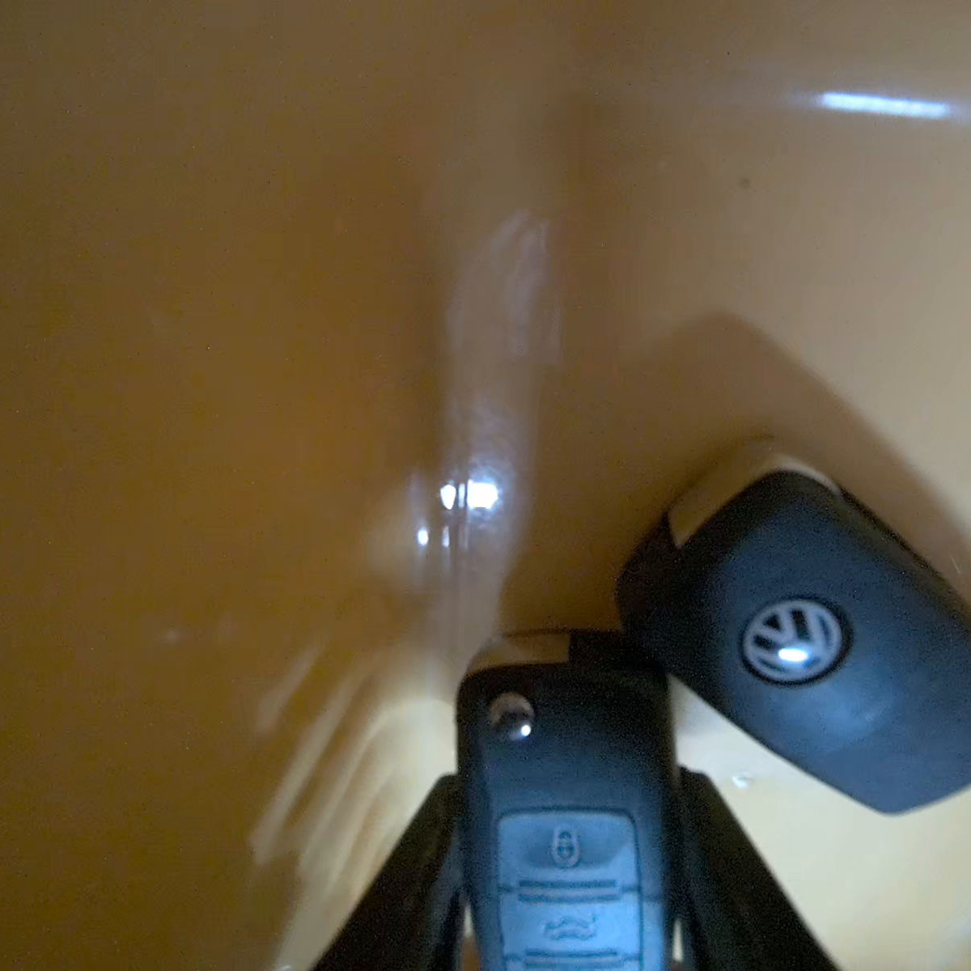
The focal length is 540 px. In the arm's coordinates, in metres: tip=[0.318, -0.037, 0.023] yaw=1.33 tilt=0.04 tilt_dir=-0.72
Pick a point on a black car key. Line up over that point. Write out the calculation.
Black car key: at (565, 840)
Spot straight below the gripper: (562, 798)
Gap right in the picture ≈ 0.001 m
Gap up in the picture ≈ 0.011 m (as if seen from straight overhead; perspective puts the point's pixel below the landing spot)
Picture right, in the arm's axes = (cos(yaw), sin(yaw)) = (cos(1.33), sin(1.33)) = (0.238, 0.971)
Picture up, in the arm's axes = (-sin(yaw), cos(yaw)) = (-0.971, 0.238)
Move = gap right * picture right + gap up * picture up = 0.001 * (0.238, 0.971) + 0.011 * (-0.971, 0.238) = (-0.010, 0.004) m
New position = tip + move = (0.318, -0.037) + (-0.010, 0.004) = (0.308, -0.033) m
Distance to move = sqrt((-0.010)^2 + 0.004^2) = 0.011 m
Already lined up (within 0.02 m)? 0.011 < 0.02, so yes
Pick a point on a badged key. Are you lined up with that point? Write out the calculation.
Badged key: at (833, 646)
Spot straight below the gripper: (562, 798)
Gap right in the picture ≈ 0.039 m
Gap up in the picture ≈ 0.034 m
Picture right, in the arm's axes = (cos(yaw), sin(yaw)) = (cos(1.33), sin(1.33)) = (0.238, 0.971)
Picture up, in the arm's axes = (-sin(yaw), cos(yaw)) = (-0.971, 0.238)
Move = gap right * picture right + gap up * picture up = 0.039 * (0.238, 0.971) + 0.034 * (-0.971, 0.238) = (-0.024, 0.046) m
New position = tip + move = (0.318, -0.037) + (-0.024, 0.046) = (0.294, 0.009) m
Distance to move = sqrt((-0.024)^2 + 0.046^2) = 0.052 m
Lined up (within 0.02 m)? 0.052 >= 0.02, so no
